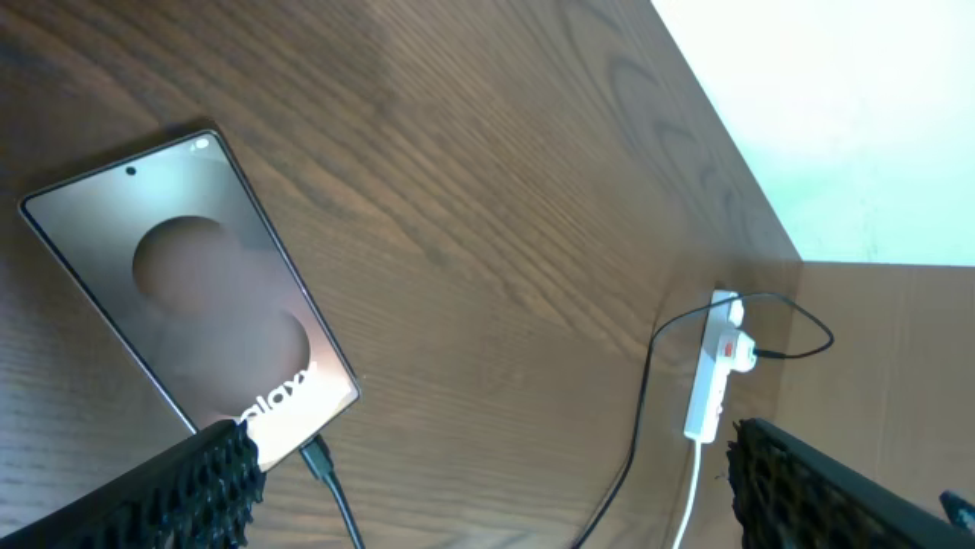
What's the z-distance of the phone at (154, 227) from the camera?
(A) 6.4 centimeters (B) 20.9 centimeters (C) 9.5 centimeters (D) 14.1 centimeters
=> B
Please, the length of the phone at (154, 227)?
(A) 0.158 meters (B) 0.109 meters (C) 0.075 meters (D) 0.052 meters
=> A
